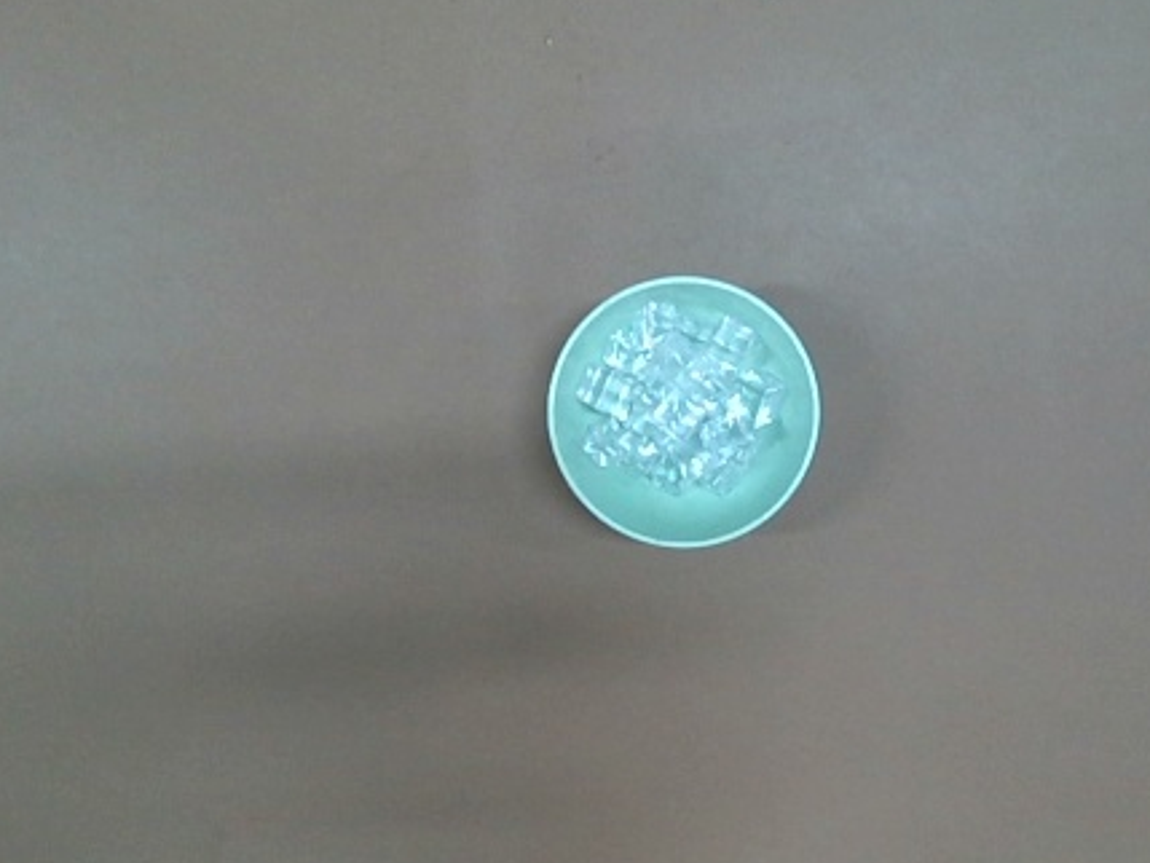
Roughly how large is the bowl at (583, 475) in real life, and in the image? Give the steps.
Real size ≈ 13.8 cm
Edge pixels: (548, 412), (821, 412)
Size in pixels = 821 − 548 = 273 px
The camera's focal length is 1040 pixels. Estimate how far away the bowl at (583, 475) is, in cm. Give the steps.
Distance = focal length × real size / size in pixels = 1040 × 13.8 / 273 = 52.6 cm
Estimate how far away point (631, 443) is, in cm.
54.7
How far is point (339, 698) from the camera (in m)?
0.609
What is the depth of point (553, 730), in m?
0.610
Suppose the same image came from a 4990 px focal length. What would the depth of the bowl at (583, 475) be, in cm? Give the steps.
Distance = focal length × real size / size in pixels = 4990 × 13.8 / 273 = 252.2 cm
